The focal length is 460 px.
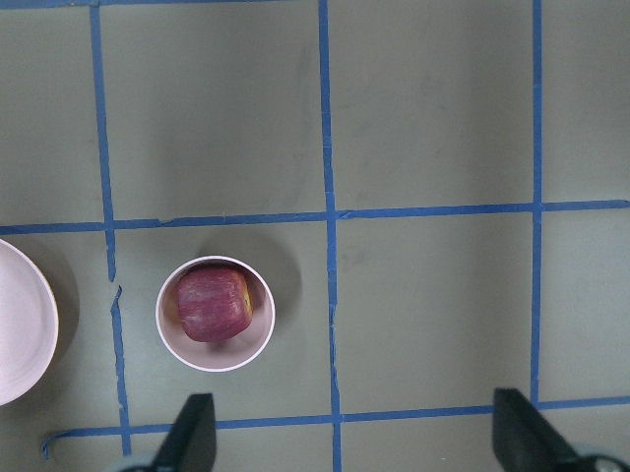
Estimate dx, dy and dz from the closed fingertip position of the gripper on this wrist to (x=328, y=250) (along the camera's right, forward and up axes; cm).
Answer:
(0.1, 35.4, 4.4)

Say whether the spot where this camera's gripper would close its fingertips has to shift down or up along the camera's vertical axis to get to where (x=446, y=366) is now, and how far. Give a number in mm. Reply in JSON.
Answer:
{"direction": "down", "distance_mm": 92}

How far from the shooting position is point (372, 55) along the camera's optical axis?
0.495m

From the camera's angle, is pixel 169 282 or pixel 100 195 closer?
pixel 169 282

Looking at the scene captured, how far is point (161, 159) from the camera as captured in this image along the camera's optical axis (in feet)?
1.630

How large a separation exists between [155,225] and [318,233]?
18.0cm

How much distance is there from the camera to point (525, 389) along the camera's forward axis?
0.539 metres

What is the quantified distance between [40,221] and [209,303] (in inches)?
8.49

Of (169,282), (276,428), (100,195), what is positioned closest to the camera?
(169,282)

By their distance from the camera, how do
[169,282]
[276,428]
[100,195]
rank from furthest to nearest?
1. [276,428]
2. [100,195]
3. [169,282]

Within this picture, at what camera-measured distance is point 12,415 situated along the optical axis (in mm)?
516

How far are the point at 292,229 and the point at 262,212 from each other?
3.9 cm

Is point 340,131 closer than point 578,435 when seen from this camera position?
Yes

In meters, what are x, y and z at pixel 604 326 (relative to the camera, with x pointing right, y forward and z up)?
(0.340, 0.536, -0.105)

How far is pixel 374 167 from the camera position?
507 millimetres

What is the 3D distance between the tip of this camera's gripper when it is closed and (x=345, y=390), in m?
0.389

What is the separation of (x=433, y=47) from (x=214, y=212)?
300mm

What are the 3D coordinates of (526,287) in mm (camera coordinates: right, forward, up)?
(242, 527, -58)

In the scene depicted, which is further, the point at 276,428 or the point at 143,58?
the point at 276,428

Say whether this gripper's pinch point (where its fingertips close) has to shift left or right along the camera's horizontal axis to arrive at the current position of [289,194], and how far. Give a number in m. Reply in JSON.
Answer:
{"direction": "left", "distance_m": 0.041}

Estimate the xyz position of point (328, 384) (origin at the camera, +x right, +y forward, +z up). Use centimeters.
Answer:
(1.4, 52.9, -17.1)

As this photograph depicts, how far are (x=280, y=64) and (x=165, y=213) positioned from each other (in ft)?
0.672

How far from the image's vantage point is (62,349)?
51.1cm

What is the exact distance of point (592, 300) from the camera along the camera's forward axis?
1.745 feet

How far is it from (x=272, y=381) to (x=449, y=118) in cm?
35.8

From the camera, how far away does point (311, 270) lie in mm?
516

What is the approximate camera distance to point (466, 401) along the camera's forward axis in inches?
21.15
